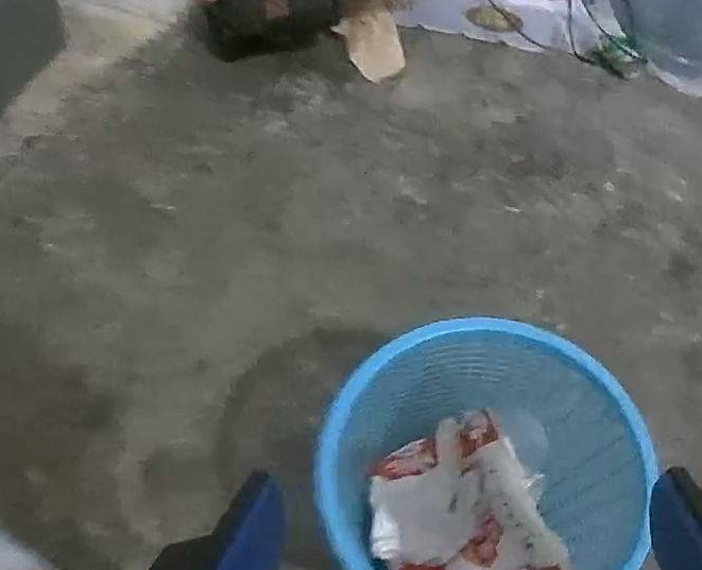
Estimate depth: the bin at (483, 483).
53.0 centimetres
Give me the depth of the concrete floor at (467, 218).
83.0 centimetres
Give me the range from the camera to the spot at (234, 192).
83.6 centimetres
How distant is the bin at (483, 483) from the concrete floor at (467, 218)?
39.6 centimetres
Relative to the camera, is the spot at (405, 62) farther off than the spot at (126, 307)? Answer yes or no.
yes
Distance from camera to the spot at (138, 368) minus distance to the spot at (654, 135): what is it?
-25.0 centimetres
